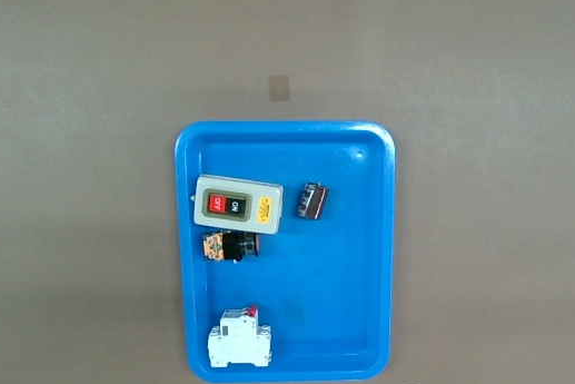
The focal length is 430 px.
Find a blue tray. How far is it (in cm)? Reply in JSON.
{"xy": [318, 282], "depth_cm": 57.5}
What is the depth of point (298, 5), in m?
0.507
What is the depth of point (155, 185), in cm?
54.2
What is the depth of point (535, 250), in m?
0.577
